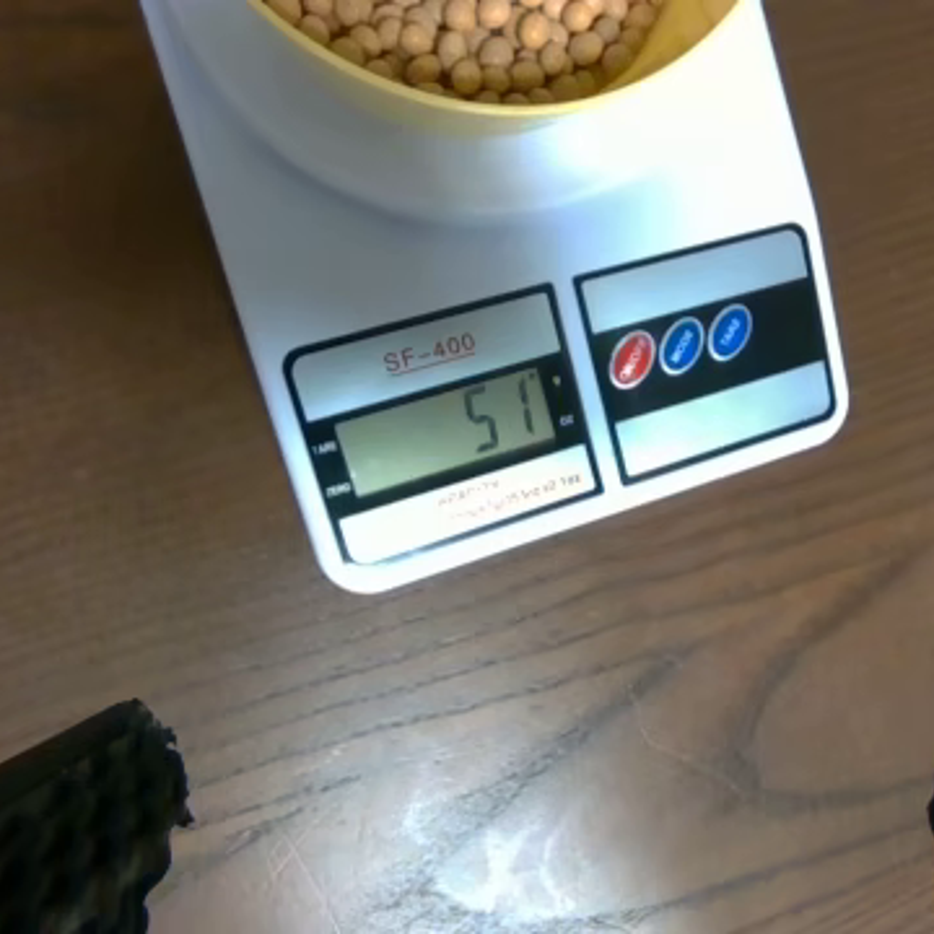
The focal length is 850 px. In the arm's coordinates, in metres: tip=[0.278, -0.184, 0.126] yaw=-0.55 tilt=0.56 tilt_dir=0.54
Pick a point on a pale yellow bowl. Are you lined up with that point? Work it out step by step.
Pale yellow bowl: pixel (398, 102)
Spot straight below the gripper: (421, 610)
Error right in the picture ~ -0.014 m
Error up in the picture ~ 0.099 m
Picture right, in the arm's axes = (cos(yaw), sin(yaw)) = (cos(-0.55), sin(-0.55)) = (0.853, -0.523)
Picture up, in the arm's axes = (-sin(yaw), cos(yaw)) = (0.523, 0.853)
Move = error right * picture right + error up * picture up = -0.014 * (0.853, -0.523) + 0.099 * (0.523, 0.853) = (0.040, 0.092) m
New position = tip + move = (0.278, -0.184) + (0.040, 0.092) = (0.318, -0.092) m
Distance to move = sqrt(0.040**2 + 0.092**2) = 0.100 m
Lined up (within 0.02 m)? 0.100 >= 0.02, so no
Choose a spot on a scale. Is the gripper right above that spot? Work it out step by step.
Scale: pixel (538, 307)
Spot straight below the gripper: (421, 610)
Error right in the picture ~ 0.025 m
Error up in the picture ~ 0.078 m
Picture right, in the arm's axes = (cos(yaw), sin(yaw)) = (cos(-0.55), sin(-0.55)) = (0.853, -0.523)
Picture up, in the arm's axes = (-sin(yaw), cos(yaw)) = (0.523, 0.853)
Move = error right * picture right + error up * picture up = 0.025 * (0.853, -0.523) + 0.078 * (0.523, 0.853) = (0.062, 0.053) m
New position = tip + move = (0.278, -0.184) + (0.062, 0.053) = (0.340, -0.131) m
Distance to move = sqrt(0.062**2 + 0.053**2) = 0.082 m
Lined up (within 0.02 m)? 0.082 >= 0.02, so no
